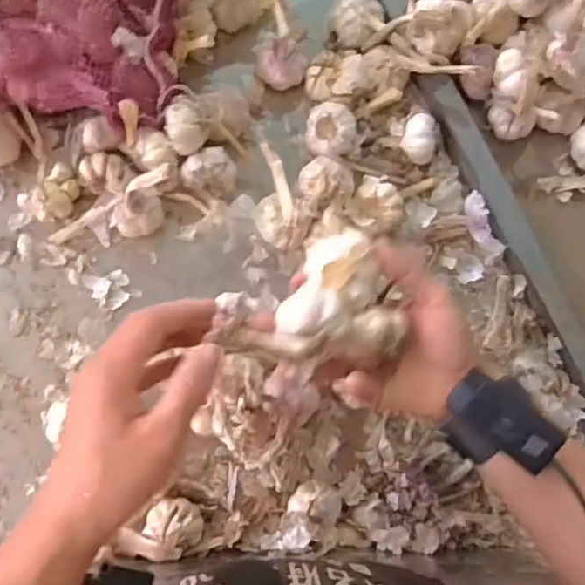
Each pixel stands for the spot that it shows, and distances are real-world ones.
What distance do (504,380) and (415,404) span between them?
0.059 metres

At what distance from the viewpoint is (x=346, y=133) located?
0.514m

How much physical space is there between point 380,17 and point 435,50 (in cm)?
5.6

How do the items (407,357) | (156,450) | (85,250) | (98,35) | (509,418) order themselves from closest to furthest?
(156,450) → (509,418) → (407,357) → (98,35) → (85,250)

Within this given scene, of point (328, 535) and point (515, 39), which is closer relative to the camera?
point (328, 535)

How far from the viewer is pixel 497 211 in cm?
52.0

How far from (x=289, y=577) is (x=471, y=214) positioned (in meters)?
0.326

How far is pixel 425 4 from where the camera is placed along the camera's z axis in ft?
1.679

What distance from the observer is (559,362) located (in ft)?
1.710

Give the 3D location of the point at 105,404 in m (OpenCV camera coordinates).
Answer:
(-0.090, 0.055, 0.295)

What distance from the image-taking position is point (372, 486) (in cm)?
50.9

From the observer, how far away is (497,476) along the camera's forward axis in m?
0.380

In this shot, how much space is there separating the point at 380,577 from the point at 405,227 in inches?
11.11

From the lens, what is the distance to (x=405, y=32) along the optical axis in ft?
1.698

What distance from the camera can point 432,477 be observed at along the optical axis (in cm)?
50.3

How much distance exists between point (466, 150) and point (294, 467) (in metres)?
0.305

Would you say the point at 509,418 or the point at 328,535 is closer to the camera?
the point at 509,418

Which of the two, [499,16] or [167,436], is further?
[499,16]

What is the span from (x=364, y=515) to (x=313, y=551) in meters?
0.051

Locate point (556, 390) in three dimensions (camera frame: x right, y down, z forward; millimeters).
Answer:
(231, 86, 524)

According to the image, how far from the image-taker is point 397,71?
1.714ft

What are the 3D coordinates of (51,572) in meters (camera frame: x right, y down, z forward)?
(-0.111, 0.130, 0.277)

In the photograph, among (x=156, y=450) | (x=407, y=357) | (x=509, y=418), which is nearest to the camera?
(x=156, y=450)
